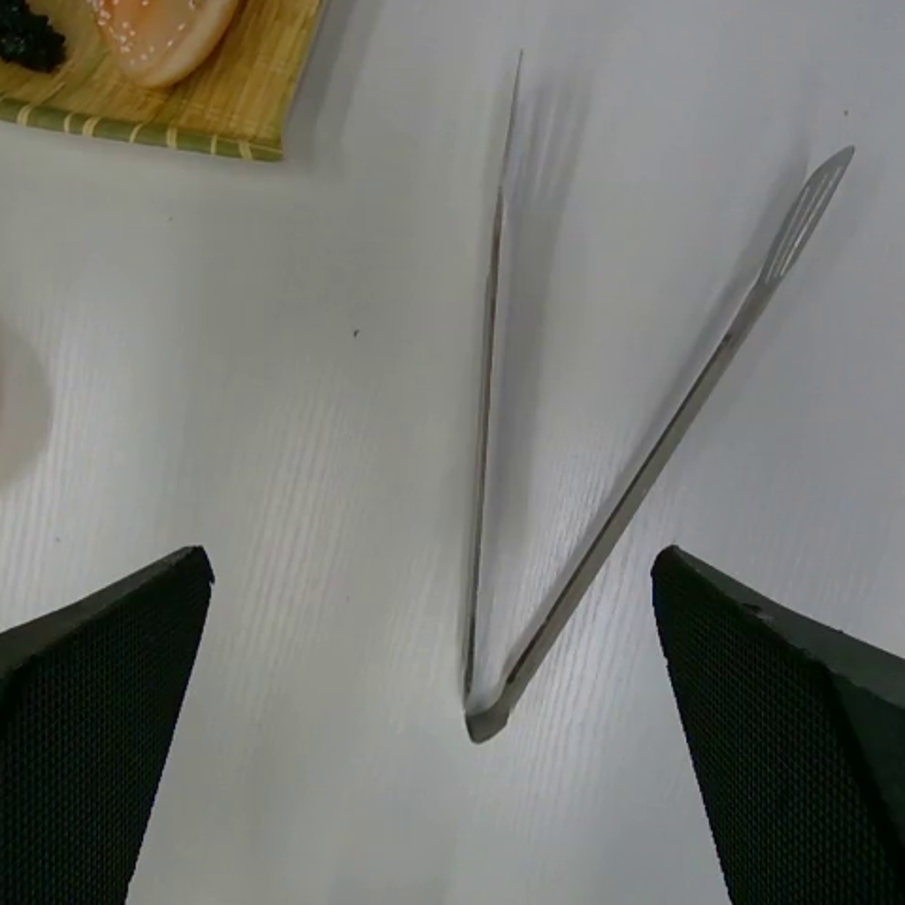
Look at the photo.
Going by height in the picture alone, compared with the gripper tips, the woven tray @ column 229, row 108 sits higher.
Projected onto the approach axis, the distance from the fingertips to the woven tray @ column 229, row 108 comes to 21.0 centimetres.
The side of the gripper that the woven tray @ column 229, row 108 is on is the left.
